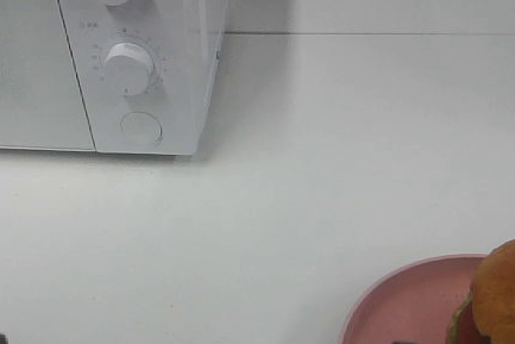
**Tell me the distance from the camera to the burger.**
26.0 centimeters.

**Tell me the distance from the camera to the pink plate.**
39.6 centimeters.

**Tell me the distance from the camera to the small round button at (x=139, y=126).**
51.2 centimeters.

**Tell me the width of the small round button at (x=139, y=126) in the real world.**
3.4 centimeters.

